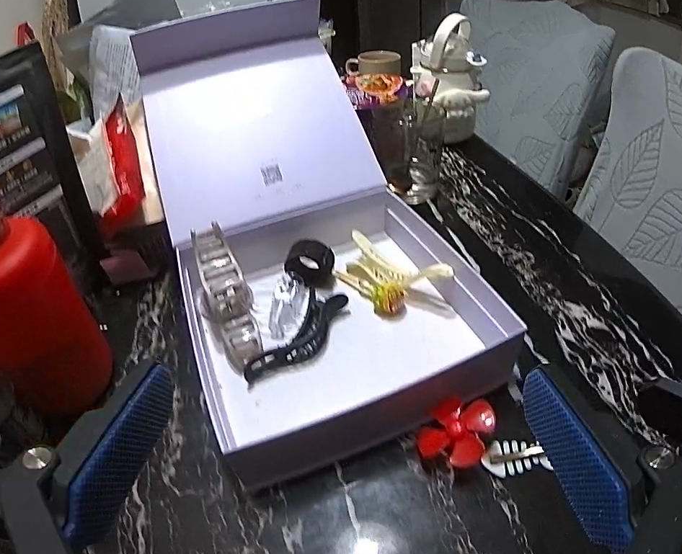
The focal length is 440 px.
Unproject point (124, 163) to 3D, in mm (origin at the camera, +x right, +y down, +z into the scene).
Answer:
(-220, -110, 399)

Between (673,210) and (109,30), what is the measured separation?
0.78m

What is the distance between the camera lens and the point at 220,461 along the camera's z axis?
0.30m

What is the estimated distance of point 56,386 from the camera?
294 millimetres

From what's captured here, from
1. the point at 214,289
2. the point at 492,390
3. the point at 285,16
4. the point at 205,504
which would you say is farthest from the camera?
the point at 285,16

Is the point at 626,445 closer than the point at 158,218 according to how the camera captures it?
Yes

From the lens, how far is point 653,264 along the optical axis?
0.47m

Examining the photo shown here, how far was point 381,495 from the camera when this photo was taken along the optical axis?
0.888 feet

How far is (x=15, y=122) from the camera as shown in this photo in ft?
0.96

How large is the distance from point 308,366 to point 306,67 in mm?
333

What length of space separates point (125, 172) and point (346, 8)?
3.73 meters

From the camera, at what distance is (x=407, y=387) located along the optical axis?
10.66 inches

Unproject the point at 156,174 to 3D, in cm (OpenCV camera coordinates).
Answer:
(-18.5, -9.9, 40.7)

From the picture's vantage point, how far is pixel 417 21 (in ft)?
9.20

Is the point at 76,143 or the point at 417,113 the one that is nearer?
the point at 76,143

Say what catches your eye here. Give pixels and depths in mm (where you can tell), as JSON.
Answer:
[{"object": "red flower clip", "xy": [453, 429], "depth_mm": 277}, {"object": "white fishbone clip", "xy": [516, 454], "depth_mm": 279}, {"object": "black ring", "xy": [311, 262]}, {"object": "open lilac box", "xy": [382, 368], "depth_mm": 348}, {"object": "white teapot", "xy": [450, 87], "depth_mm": 572}, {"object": "silver watch band", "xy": [223, 297]}]

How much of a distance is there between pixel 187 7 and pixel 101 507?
3.443 ft

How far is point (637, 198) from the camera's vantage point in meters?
0.48
